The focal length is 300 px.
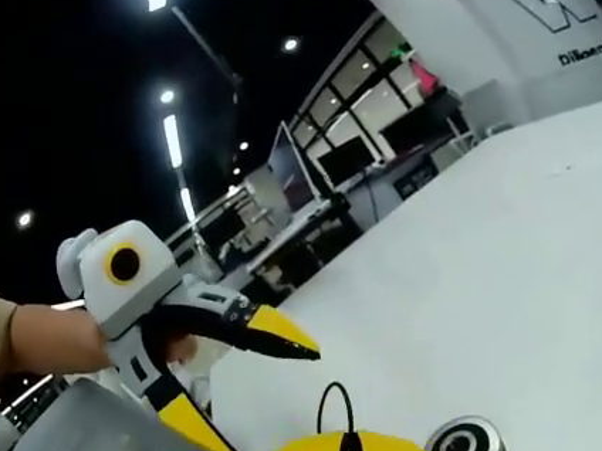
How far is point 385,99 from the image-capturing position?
3269 mm

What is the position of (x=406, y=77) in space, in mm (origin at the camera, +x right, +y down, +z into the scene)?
(1069, -1692, 2891)

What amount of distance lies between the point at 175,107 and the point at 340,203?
8.559 feet

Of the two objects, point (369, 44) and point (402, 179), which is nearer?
point (402, 179)

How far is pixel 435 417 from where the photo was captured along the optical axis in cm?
14.5

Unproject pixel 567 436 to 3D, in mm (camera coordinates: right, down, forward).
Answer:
(125, 96, 72)

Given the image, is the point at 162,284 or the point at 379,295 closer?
the point at 162,284

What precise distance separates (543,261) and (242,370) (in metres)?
0.436

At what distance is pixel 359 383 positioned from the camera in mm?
229

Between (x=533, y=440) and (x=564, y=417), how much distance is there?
0.021m

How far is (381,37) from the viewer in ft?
9.291

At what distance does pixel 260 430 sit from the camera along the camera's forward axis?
0.830ft

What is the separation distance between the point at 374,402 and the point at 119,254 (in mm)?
214

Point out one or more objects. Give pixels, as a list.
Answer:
- ring (330, 411)

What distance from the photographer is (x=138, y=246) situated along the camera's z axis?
0.183 meters

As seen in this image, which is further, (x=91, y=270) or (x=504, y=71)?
(x=504, y=71)

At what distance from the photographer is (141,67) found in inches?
77.28

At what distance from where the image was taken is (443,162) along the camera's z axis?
1975mm
